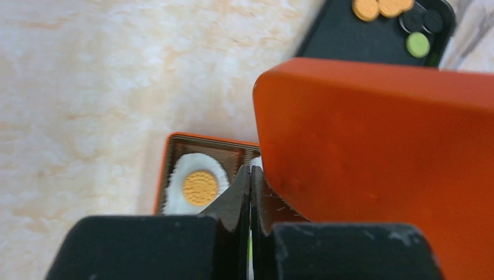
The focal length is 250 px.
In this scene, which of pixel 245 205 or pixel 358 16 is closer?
pixel 245 205

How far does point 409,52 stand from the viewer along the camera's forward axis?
0.469m

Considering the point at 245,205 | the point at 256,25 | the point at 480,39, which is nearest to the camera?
the point at 245,205

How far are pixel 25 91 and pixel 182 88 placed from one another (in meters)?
0.200

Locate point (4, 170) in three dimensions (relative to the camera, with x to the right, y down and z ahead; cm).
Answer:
(-30.9, 3.7, 31.2)

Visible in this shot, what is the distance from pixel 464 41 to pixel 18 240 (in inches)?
32.07

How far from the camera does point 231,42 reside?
39.5 cm

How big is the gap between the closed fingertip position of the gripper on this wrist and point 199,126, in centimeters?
23.7

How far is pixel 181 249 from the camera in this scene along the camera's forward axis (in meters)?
0.031

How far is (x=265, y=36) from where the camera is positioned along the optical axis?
0.410 m

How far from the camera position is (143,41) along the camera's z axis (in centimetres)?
36.6

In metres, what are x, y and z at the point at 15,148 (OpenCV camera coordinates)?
(-0.300, 0.010, 0.316)

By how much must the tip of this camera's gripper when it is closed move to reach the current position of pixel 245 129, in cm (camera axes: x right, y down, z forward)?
(-1.0, -3.6, 23.6)

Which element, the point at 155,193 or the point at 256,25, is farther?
the point at 256,25

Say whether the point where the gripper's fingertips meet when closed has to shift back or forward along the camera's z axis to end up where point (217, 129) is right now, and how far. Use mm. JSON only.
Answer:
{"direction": "forward", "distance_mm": 226}

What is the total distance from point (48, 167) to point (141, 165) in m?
0.114

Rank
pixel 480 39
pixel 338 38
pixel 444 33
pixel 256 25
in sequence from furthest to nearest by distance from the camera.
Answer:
1. pixel 480 39
2. pixel 444 33
3. pixel 338 38
4. pixel 256 25

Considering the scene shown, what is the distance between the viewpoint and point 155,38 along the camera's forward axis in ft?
1.215

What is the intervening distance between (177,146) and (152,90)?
0.092m

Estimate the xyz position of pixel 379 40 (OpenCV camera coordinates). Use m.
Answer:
(0.237, -0.183, 0.458)

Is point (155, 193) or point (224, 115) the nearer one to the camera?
point (155, 193)

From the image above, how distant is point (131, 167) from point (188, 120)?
10.1 centimetres

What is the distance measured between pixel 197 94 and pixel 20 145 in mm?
235

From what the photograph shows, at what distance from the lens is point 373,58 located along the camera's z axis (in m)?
0.451

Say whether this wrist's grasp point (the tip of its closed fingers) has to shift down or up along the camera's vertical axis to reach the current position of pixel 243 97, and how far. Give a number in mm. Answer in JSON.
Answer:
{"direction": "up", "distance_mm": 86}

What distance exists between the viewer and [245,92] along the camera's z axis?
1.283ft

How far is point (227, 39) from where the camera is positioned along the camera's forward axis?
0.394m
